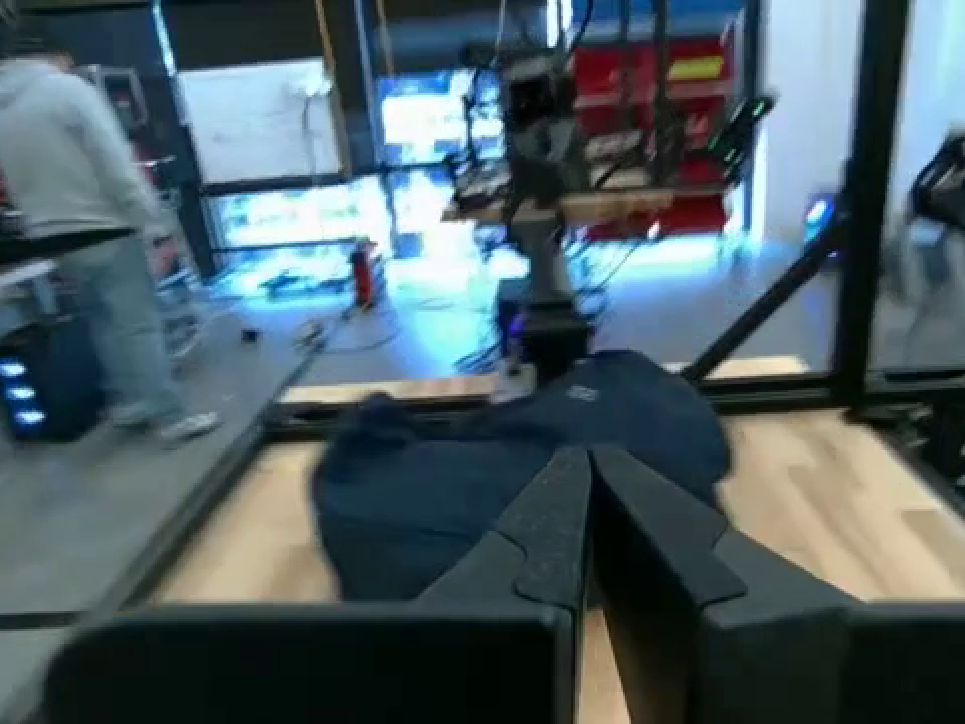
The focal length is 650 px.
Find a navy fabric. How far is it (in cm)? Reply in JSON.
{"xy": [417, 483], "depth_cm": 58.3}
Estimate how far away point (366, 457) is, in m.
0.624
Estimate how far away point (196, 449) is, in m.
2.759
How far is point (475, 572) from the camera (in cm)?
6.4
